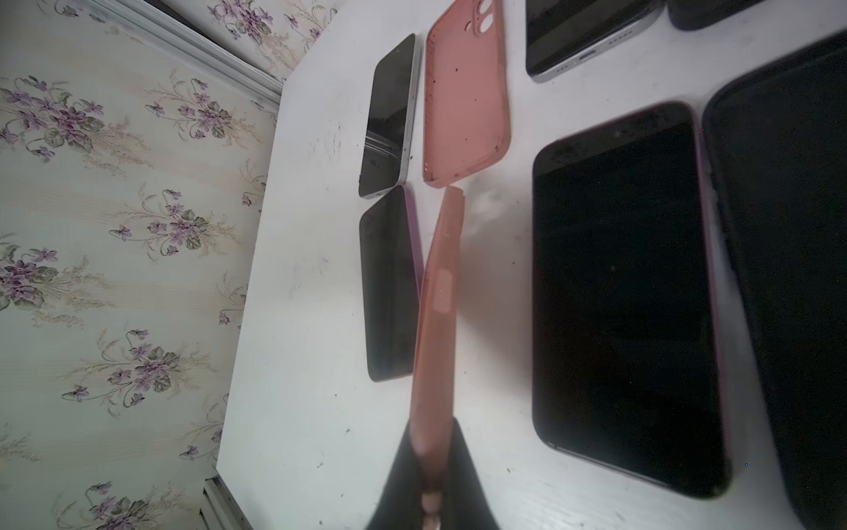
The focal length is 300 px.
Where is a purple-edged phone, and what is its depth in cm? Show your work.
Pixel: (389, 241)
Opposite edges: (387, 193), (398, 376)
Size in pixels = sqrt((398 - 387)^2 + (376 - 193)^2) = 183 px
Physical size: about 14.5 cm
Distance = focal length * physical size / size in pixels = 300 * 14.5 / 183 = 23.8 cm
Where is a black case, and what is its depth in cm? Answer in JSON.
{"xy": [774, 118], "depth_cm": 11.0}
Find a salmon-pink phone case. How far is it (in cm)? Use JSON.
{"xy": [466, 104], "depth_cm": 23.1}
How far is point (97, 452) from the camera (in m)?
0.45
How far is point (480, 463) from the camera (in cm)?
17.1
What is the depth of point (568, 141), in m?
0.16
